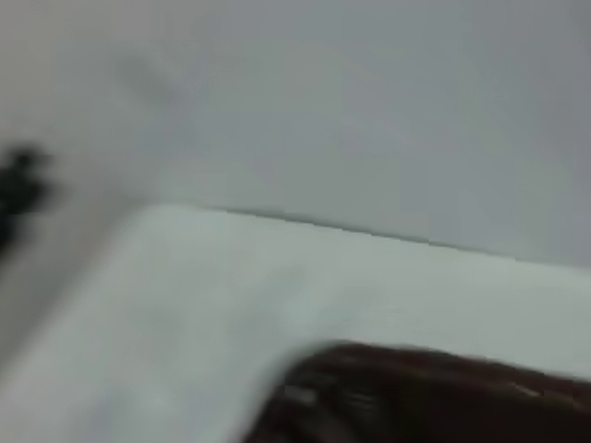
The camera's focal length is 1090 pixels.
Question: Please tell me the depth of the point at (303, 92) as seen from the camera.
Answer: The depth at the point at (303, 92) is 50.0 cm.

Question: Looking at this photo, what's the depth of the point at (536, 161)?
Answer: The camera sees the point at (536, 161) at a depth of 44.8 cm.

Question: Estimate how far the point at (352, 256) lies from the point at (229, 144) in the physical scene.
Answer: Straight-line distance, the point at (229, 144) to the point at (352, 256): 9.0 cm.

Question: Check the photo: how much farther is the point at (197, 353) than the point at (476, 202)?
Answer: Subtracting the depth of the point at (476, 202) from that of the point at (197, 353) gives 12.0 cm.

Question: If I'm looking through this camera, how far away is the point at (352, 256)?
Answer: The estimated depth of the point at (352, 256) from the camera is 59.6 cm.

Question: Work out how far the point at (231, 377) is from the camera's viewpoint.
Answer: The distance from the camera to the point at (231, 377) is 59.2 cm.

Question: What's the z-distance of the point at (229, 144) from the camera?
Answer: From where the picture was taken, the point at (229, 144) is about 58.2 cm away.

